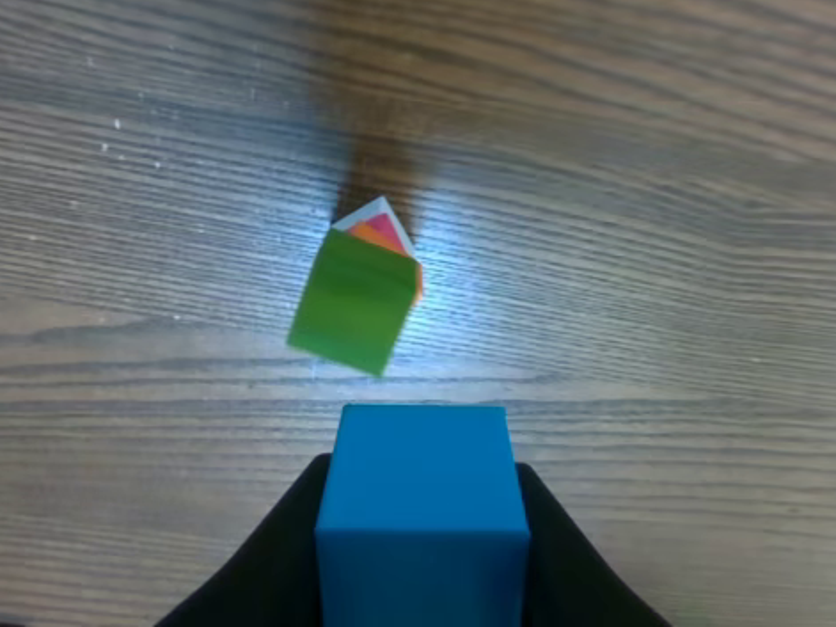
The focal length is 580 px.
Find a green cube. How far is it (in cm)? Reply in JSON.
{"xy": [341, 334], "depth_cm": 17.4}
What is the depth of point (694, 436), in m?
0.283
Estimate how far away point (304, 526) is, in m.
0.076
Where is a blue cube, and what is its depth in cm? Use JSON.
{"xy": [419, 526], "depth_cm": 7.6}
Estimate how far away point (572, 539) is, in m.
0.073
